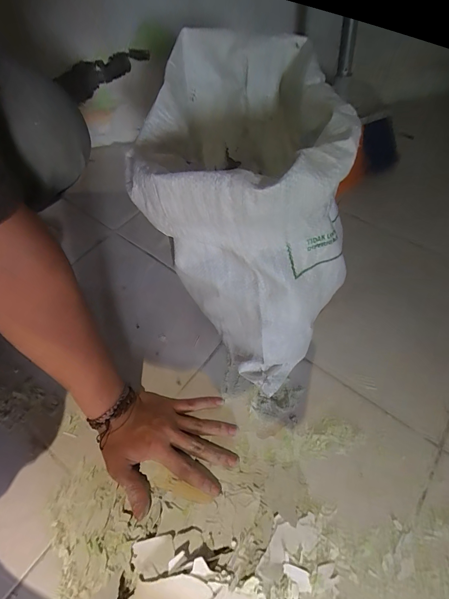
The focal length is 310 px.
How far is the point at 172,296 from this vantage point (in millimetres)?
516

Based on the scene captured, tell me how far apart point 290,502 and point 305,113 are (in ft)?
1.421

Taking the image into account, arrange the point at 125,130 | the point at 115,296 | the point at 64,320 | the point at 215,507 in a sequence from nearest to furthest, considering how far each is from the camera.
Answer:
the point at 64,320, the point at 215,507, the point at 115,296, the point at 125,130

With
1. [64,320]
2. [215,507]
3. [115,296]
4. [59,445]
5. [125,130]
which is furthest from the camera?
[125,130]

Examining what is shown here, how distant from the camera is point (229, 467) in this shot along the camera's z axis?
1.205 ft

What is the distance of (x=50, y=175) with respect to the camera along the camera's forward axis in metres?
0.309

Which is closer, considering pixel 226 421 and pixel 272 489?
pixel 272 489

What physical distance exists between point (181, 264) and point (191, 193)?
122mm

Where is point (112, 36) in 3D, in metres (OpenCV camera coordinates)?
(-0.223, -0.521, 0.615)

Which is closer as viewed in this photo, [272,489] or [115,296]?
[272,489]

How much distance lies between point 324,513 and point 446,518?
137 mm

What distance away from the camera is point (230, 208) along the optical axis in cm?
21.3

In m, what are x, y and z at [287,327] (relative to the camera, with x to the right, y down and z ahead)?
(0.072, 0.032, 0.352)

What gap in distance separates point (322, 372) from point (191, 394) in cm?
18.9

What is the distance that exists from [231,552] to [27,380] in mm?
344

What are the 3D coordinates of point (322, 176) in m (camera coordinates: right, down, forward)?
(0.068, -0.085, 0.213)

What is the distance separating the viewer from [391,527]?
345 millimetres

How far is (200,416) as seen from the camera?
408mm

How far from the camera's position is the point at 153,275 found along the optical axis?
0.541m

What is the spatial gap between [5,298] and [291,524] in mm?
356

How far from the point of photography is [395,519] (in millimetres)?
349

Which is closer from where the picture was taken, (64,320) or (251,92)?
(64,320)

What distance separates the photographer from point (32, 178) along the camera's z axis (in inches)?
11.67
